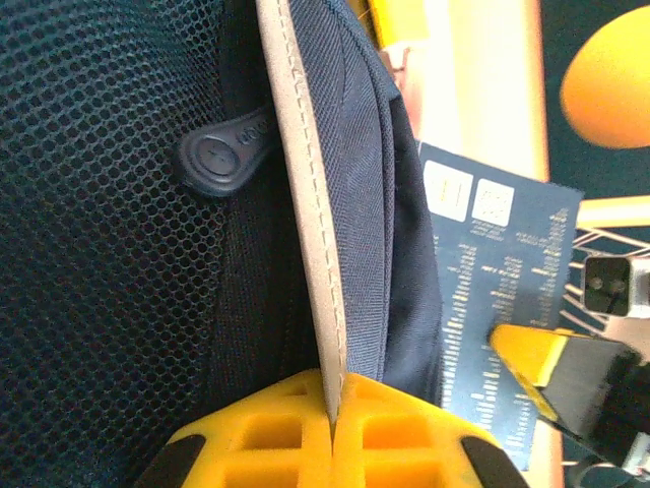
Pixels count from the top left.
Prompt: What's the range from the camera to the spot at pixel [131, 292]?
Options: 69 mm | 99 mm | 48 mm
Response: 99 mm

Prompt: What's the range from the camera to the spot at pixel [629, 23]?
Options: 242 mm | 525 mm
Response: 525 mm

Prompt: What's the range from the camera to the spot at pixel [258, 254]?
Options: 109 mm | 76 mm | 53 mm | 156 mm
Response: 109 mm

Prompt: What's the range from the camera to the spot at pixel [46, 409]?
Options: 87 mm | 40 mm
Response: 87 mm

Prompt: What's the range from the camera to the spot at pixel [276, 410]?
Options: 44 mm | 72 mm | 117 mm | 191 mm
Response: 72 mm

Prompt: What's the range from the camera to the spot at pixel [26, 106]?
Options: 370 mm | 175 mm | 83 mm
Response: 83 mm

